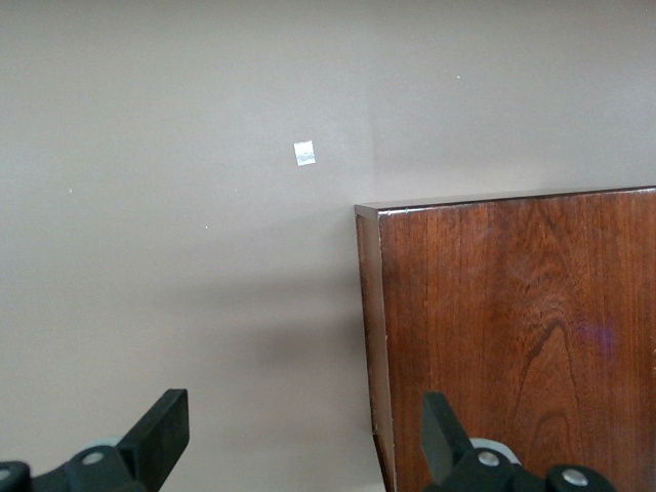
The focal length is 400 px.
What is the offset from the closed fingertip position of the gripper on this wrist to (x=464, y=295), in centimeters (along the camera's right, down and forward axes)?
(12.7, -2.3, 18.3)

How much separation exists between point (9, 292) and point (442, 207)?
574 millimetres

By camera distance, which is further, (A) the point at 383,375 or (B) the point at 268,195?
(B) the point at 268,195

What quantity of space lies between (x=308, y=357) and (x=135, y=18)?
1.634ft

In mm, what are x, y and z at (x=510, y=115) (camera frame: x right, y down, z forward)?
(244, -183, 535)

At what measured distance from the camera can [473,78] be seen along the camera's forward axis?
0.53 meters

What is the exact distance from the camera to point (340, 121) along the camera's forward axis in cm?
52.5

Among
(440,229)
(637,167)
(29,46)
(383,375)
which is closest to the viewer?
(440,229)

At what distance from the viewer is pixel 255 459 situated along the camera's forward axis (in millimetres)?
583

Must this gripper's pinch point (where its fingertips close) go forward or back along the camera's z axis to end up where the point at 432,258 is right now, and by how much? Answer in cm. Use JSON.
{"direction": "forward", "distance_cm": 17.7}

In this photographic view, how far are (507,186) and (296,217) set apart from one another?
0.968ft

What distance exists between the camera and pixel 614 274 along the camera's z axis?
1.155ft

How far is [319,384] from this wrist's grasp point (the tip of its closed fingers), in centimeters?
42.9

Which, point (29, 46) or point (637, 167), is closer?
point (29, 46)

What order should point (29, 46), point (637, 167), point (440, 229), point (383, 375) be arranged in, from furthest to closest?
point (637, 167) → point (29, 46) → point (383, 375) → point (440, 229)

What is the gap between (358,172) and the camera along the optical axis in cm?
53.5

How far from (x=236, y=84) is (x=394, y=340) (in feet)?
1.25

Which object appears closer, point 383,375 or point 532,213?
point 532,213

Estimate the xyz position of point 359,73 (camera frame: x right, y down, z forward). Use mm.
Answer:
(37, -232, 518)

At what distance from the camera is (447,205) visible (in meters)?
0.34

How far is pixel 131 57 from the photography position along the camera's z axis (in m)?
0.50

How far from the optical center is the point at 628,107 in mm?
541

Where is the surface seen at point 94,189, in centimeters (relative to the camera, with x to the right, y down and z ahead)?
(-31.3, -8.1, 52.2)

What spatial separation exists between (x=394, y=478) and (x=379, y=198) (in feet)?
1.09

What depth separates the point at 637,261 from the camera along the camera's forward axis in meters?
0.35

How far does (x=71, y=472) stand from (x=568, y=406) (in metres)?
0.40

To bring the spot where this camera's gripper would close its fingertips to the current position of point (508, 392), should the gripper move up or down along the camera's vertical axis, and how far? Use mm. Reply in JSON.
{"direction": "down", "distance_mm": 67}
